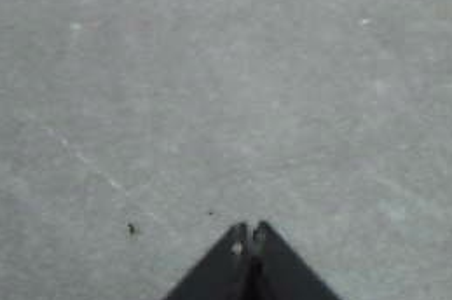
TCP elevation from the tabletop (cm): 10.6
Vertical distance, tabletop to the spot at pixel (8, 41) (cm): 0.0
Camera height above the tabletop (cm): 20.7
